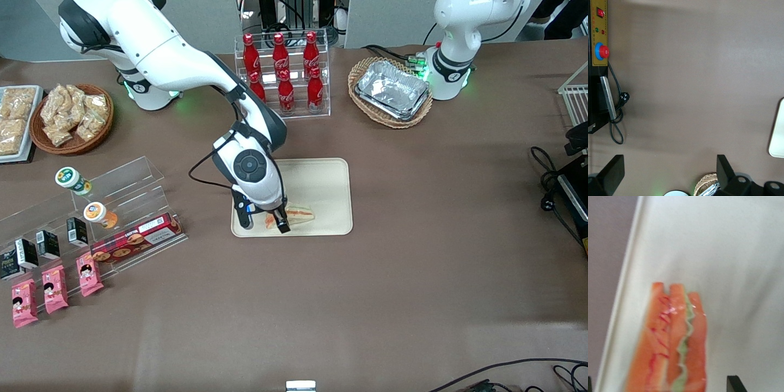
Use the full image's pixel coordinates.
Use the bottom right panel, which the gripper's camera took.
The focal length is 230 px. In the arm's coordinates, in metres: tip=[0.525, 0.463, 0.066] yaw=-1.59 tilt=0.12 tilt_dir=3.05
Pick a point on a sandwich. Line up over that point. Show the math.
Sandwich: pixel (670, 353)
Where the gripper would land: (661, 378)
Error right in the picture ≈ 0.007 m
Error up in the picture ≈ 0.020 m
Picture right, in the arm's axes = (cos(yaw), sin(yaw)) = (cos(-1.59), sin(-1.59)) = (-0.019, -1.000)
Picture up, in the arm's axes = (-sin(yaw), cos(yaw)) = (1.000, -0.019)
Move = error right × picture right + error up × picture up = 0.007 × (-0.019, -1.000) + 0.020 × (1.000, -0.019) = (0.020, -0.007) m
New position = tip + move = (0.525, 0.463) + (0.020, -0.007) = (0.545, 0.456) m
Length of the move = √(0.020² + (-0.007)²) = 0.021 m
Lined up before the move (within 0.02 m)? 0.021 ≥ 0.02, so no
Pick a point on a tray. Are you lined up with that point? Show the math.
Tray: pixel (768, 275)
Where the gripper would land: (661, 378)
Error right in the picture ≈ 0.096 m
Error up in the picture ≈ 0.058 m
Picture right, in the arm's axes = (cos(yaw), sin(yaw)) = (cos(-1.59), sin(-1.59)) = (-0.019, -1.000)
Picture up, in the arm's axes = (-sin(yaw), cos(yaw)) = (1.000, -0.019)
Move = error right × picture right + error up × picture up = 0.096 × (-0.019, -1.000) + 0.058 × (1.000, -0.019) = (0.056, -0.097) m
New position = tip + move = (0.525, 0.463) + (0.056, -0.097) = (0.581, 0.366) m
Length of the move = √(0.056² + (-0.097)²) = 0.112 m
Lined up (within 0.02 m)? 0.112 ≥ 0.02, so no
